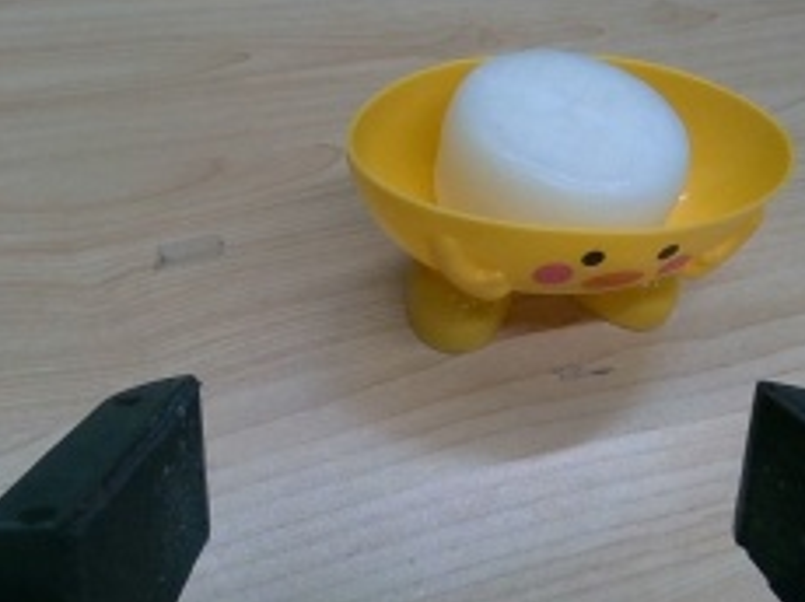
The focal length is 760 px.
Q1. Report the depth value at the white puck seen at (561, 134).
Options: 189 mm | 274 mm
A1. 189 mm

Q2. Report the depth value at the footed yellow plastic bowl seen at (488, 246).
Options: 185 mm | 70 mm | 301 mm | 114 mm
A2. 185 mm

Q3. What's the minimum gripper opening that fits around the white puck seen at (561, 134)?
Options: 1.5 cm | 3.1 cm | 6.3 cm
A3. 6.3 cm

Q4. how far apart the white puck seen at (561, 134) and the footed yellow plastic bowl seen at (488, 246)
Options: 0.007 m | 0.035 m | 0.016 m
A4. 0.035 m

